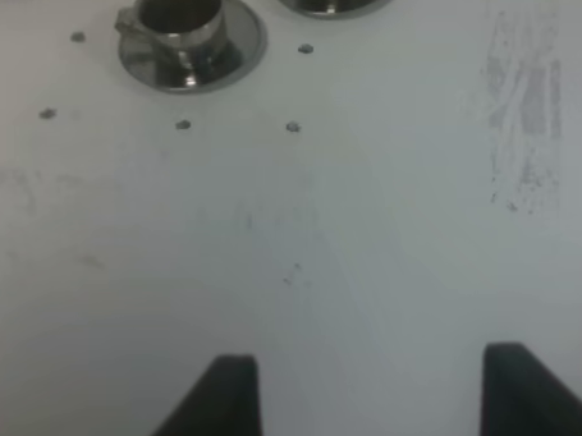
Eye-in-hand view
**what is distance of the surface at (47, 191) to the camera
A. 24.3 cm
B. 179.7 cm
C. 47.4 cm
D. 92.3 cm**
C

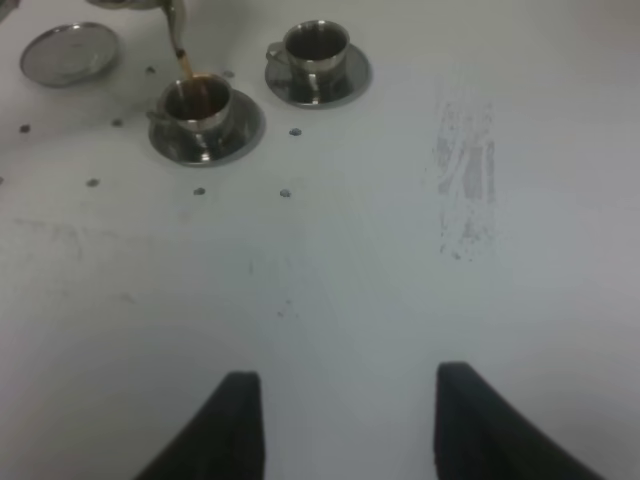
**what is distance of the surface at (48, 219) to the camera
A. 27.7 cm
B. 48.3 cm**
B

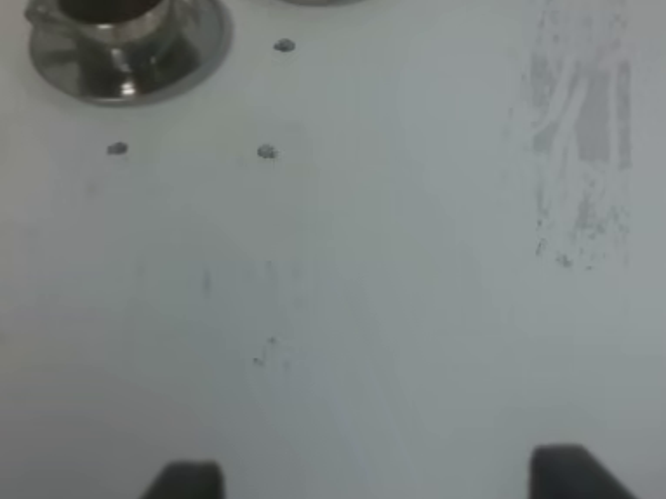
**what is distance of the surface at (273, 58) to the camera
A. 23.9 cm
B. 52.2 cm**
B

